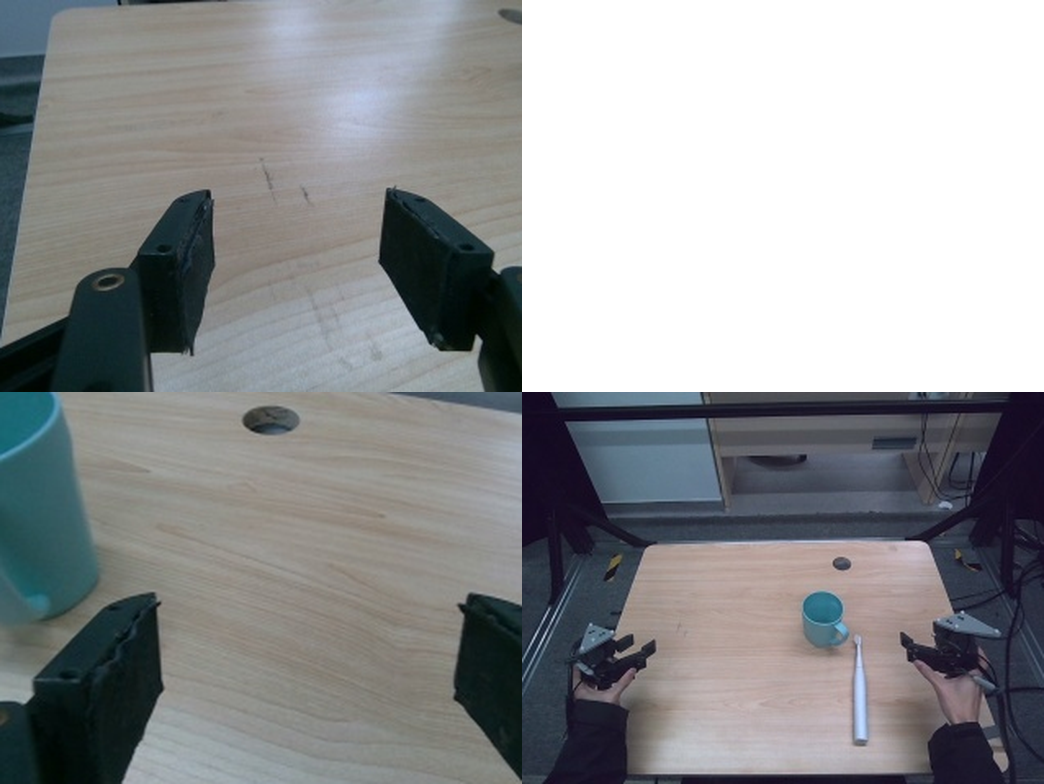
Of the spot at pixel 139,609 and the spot at pixel 388,459, which lies nearer to the camera? the spot at pixel 139,609
Give me the range from the camera to the spot at pixel 374,495. Answer in meters. 0.317 m
Which one is closer up, the spot at pixel 48,398 or the spot at pixel 502,512? the spot at pixel 48,398
